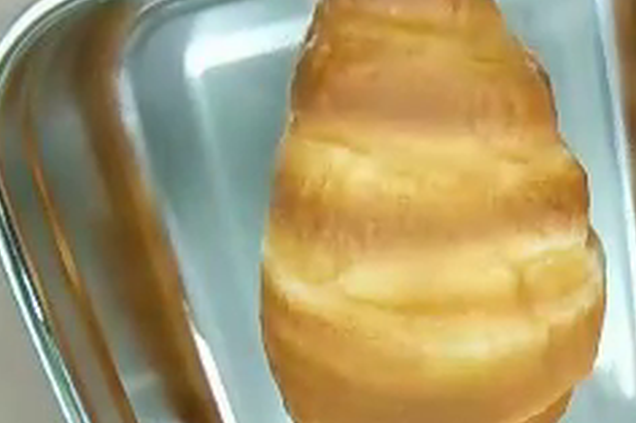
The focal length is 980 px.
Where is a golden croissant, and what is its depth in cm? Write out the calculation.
Position in the image: (429, 276)
Edges: (262, 258), (602, 258)
Size in the image = 602 − 262 = 340 px
Physical size ≈ 6.2 cm
Depth = focal length × physical size ÷ size in the image = 980 × 6.2 ÷ 340 = 17.9 cm
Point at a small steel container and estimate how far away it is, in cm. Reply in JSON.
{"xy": [12, 101], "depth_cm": 14.5}
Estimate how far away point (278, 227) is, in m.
0.17
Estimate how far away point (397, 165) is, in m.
0.17
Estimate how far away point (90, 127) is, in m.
0.18
